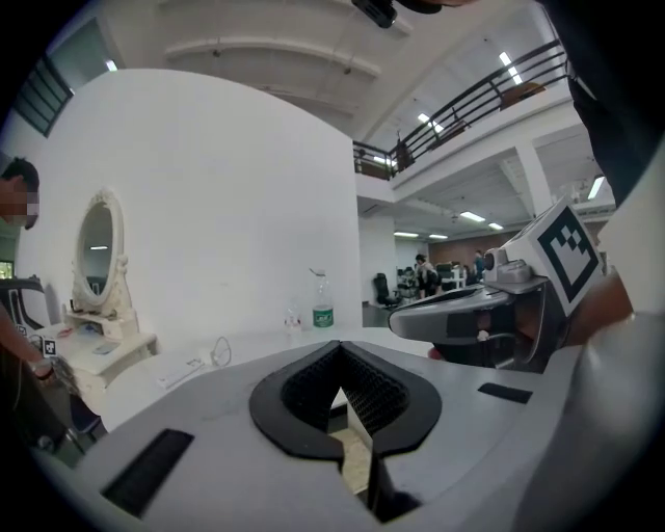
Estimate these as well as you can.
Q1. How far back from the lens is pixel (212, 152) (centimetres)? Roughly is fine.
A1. 64 centimetres

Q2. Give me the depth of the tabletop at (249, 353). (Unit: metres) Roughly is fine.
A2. 0.53 metres

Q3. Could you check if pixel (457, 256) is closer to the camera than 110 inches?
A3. no

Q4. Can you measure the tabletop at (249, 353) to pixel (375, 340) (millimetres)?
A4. 530 millimetres

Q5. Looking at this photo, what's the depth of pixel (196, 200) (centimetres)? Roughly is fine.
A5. 63 centimetres

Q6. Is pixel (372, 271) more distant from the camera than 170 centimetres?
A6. yes

